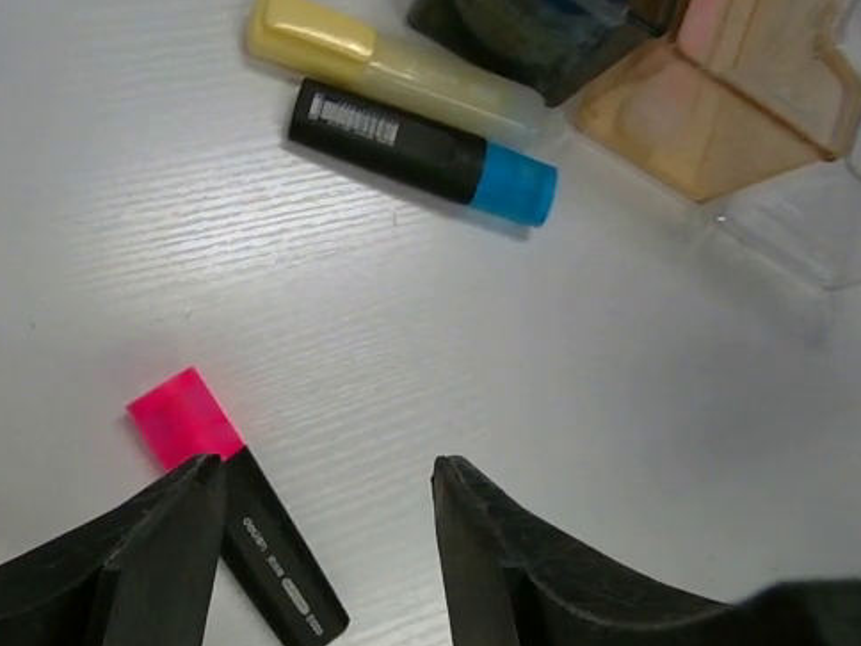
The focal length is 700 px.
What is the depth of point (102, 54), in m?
0.237
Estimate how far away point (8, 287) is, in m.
0.223
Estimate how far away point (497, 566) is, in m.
0.088
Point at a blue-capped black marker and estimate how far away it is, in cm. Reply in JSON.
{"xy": [420, 150], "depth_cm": 25.2}
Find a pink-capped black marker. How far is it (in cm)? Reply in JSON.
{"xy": [246, 522], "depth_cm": 22.5}
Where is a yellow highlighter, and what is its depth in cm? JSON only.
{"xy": [385, 66], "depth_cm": 25.2}
